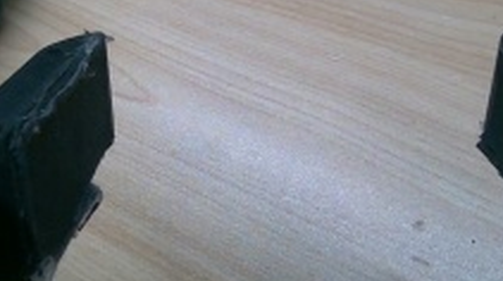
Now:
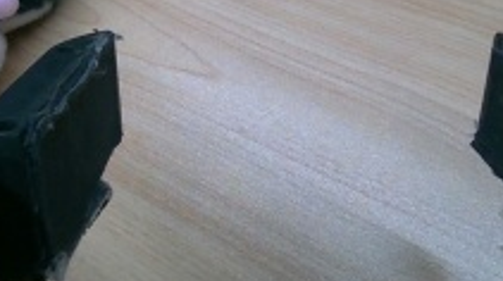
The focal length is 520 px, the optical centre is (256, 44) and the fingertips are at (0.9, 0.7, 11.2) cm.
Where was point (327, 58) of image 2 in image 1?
[256, 80]
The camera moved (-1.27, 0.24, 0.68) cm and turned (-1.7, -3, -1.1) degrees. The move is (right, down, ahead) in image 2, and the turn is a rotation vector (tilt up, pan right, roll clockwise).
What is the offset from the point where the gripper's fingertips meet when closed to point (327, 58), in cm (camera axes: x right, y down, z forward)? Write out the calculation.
Same point in image 1: (256, 80)
Lens distortion: small
Corrected for the turn = (256, 80) rotated by (1.7, 3, 1.1) degrees = (283, 65)
Parallax in x = 283 − 327 = -44 px
Pixels from centre = 283 − 256 = 27 px
Depth = (focal length × move right − pixels from centre × move ahead) / parallax = (520 × (-1.27) − 27 × 0.68) / (-44) = (-660.4 − 18.36) / (-44) = -678.76 / (-44) = 15.4 cm
Right of the camera = (x − centre x) × depth / focal length = (327 − 256) × 15.4 / 520 = 2.1 cm
Down from the camera = (y − centre y) × depth / focal length = (58 − 44) × 15.4 / 520 = 0.4 cm
Offset = (right, down, depth) − fingertips = (2.1, 0.4, 15.4) − (0.9, 0.7, 11.2) = (1.2, -0.3, 4.2) cm
Is that point where the fingertips would close? no
